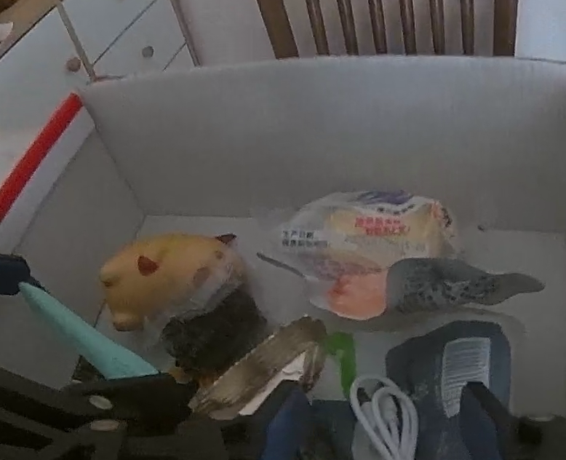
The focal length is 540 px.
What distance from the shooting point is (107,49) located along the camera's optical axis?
89.0cm

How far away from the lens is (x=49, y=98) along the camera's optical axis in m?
0.778

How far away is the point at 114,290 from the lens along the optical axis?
270mm

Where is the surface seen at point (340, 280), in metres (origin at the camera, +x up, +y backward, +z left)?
(-0.020, -0.216, -0.023)

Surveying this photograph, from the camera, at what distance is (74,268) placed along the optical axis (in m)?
0.300

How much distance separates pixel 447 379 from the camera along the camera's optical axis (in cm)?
18.5

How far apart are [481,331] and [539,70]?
11.2cm

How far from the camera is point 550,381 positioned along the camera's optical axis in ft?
0.707

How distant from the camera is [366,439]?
0.636ft

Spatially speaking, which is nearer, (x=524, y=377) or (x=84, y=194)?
(x=524, y=377)

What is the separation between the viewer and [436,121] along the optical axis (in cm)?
24.1

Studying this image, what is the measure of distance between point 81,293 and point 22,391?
18.4cm

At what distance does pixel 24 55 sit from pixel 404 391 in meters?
0.750

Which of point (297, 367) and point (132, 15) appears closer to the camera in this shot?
point (297, 367)

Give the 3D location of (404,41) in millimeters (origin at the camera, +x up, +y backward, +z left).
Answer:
(348, -936, -211)

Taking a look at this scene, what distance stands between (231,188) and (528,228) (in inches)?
6.74

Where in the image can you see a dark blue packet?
(453, 374)

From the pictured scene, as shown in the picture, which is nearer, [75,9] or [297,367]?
[297,367]

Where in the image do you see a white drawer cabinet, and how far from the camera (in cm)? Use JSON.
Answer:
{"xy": [105, 10], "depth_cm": 86.9}
